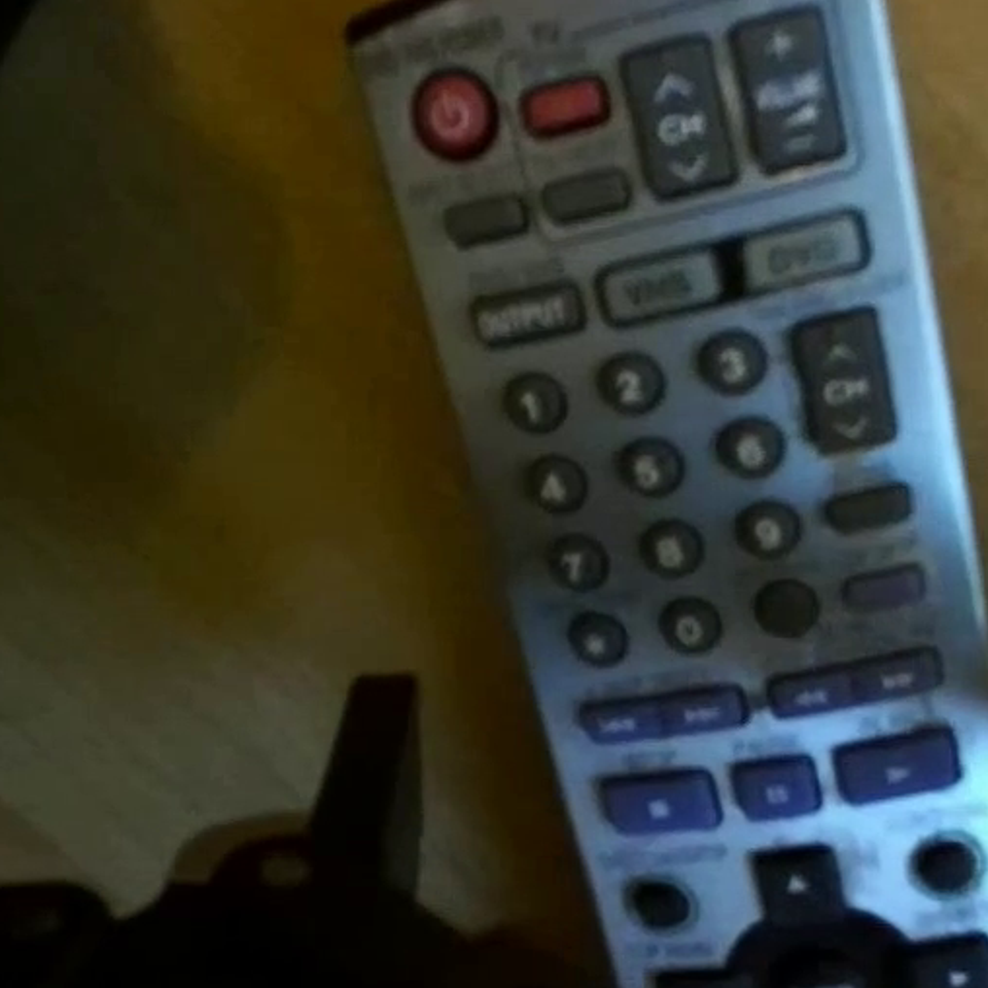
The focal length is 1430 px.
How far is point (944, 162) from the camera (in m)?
0.144
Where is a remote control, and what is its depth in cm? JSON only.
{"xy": [633, 84], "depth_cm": 12.9}
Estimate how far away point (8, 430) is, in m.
0.173
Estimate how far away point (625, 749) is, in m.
0.160
